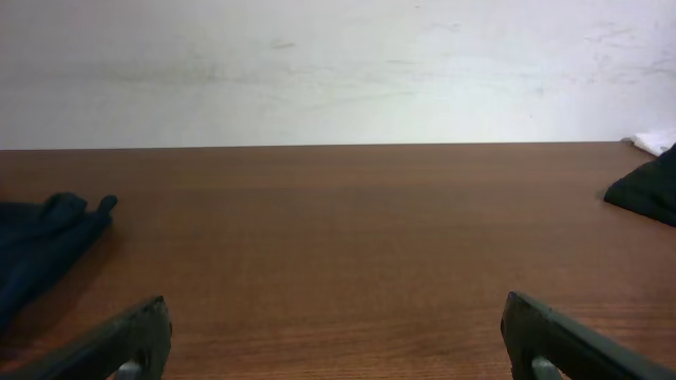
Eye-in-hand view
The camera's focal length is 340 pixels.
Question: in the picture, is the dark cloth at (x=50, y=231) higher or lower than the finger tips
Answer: In the picture, the dark cloth at (x=50, y=231) appears higher than the finger tips.

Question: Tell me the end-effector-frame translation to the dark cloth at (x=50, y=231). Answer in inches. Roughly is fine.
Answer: Go 11 inches to the left, 4 inches down and 8 inches forward.

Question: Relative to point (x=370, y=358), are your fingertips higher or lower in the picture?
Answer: The fingertips are higher in the picture.

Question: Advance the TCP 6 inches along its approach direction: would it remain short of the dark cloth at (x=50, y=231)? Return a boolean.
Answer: true

